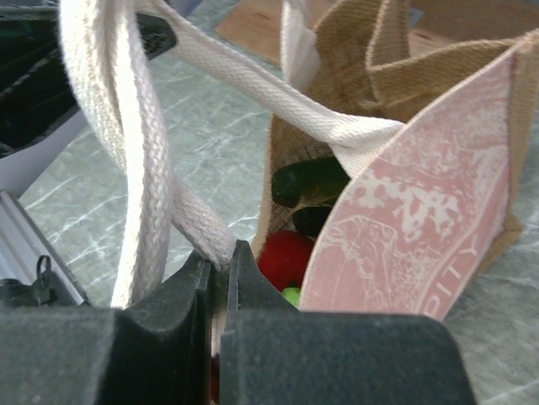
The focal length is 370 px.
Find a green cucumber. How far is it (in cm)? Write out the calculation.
Location: (311, 180)
Opposite edges: (309, 160), (311, 203)
Span in the image = sqrt((311 - 309)^2 + (203 - 160)^2) = 43 px
Actual span ≈ 3.9 cm
Depth = focal length * actual span / span in the image = 370 * 3.9 / 43 = 33.6 cm
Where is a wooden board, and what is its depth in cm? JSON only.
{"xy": [457, 20], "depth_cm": 46.8}
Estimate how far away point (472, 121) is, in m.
0.198
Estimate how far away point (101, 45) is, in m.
0.100
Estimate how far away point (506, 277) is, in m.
0.364
